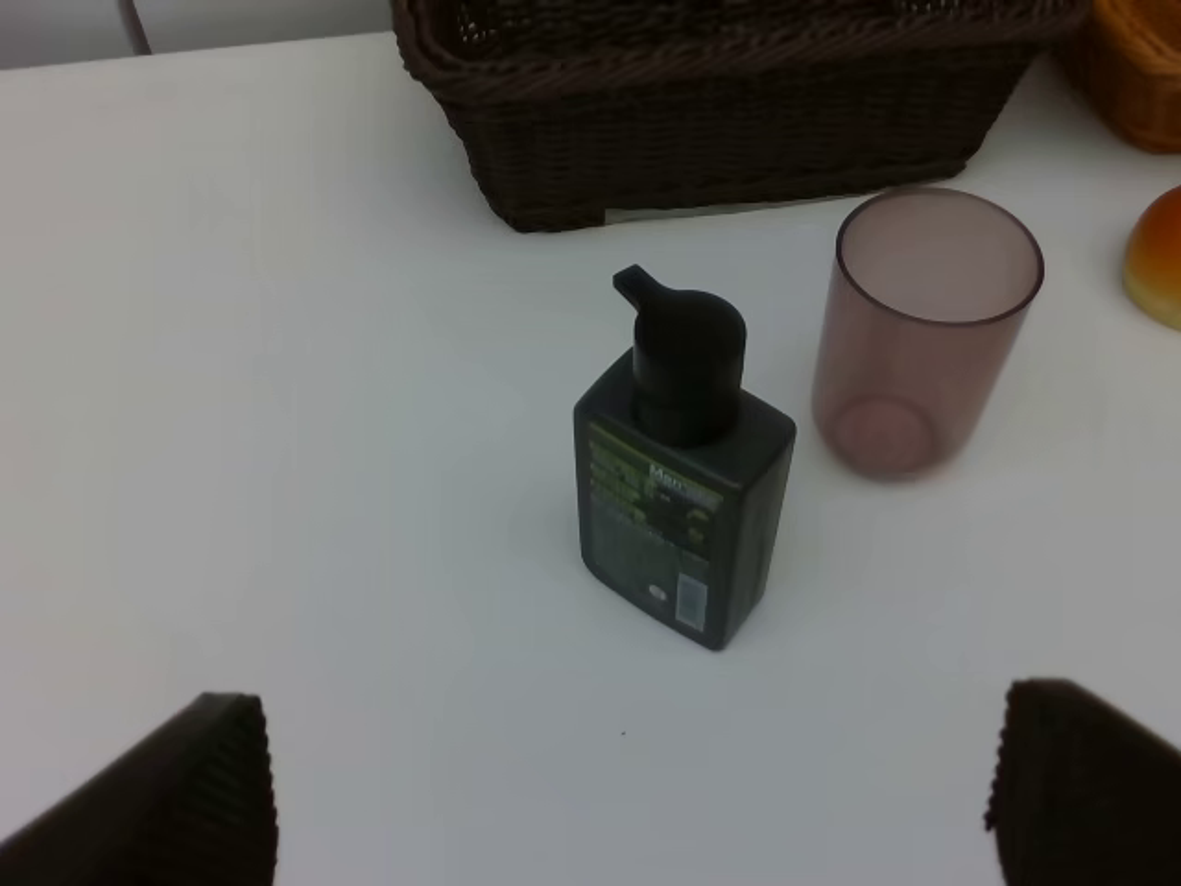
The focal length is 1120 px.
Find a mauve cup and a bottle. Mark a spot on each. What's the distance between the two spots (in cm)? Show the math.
Mauve cup: at (936, 275), depth ≈ 41.0 cm
Bottle: at (683, 456), depth ≈ 32.4 cm
Gap across the image ≈ 11.8 cm
Depth gap = 41.0 − 32.4 = 8.6 cm
Total distance = √(gap across the image² + depth gap²) = √(11.8² + 8.6²) = 14.6 cm
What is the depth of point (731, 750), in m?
0.379
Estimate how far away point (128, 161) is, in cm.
57.8
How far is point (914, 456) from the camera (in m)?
0.424
